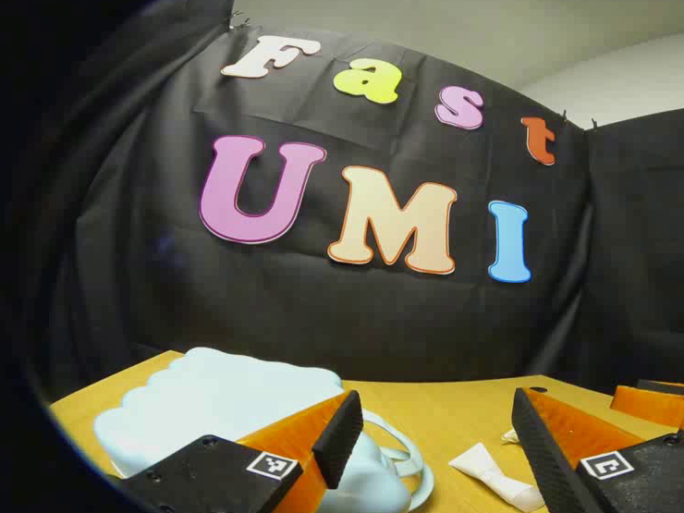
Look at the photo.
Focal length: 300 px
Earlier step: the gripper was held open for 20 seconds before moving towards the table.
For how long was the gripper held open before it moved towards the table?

It was held open for 20 seconds.

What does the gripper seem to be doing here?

Reaching towards items on a table

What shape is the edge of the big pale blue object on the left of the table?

Its edge is wavy and scalloped, with rounded bumps.

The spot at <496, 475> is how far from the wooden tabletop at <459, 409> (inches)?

about 11.9 inches

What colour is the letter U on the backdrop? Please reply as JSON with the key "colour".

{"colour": "purple"}

